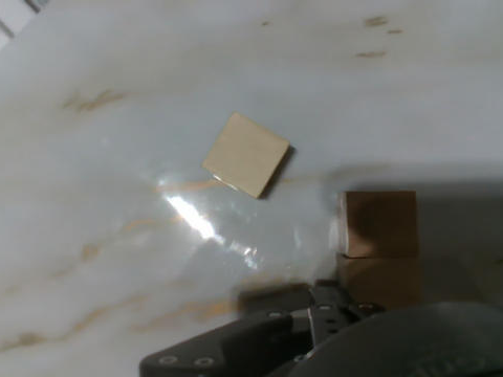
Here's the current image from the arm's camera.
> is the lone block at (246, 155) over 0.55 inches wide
Yes
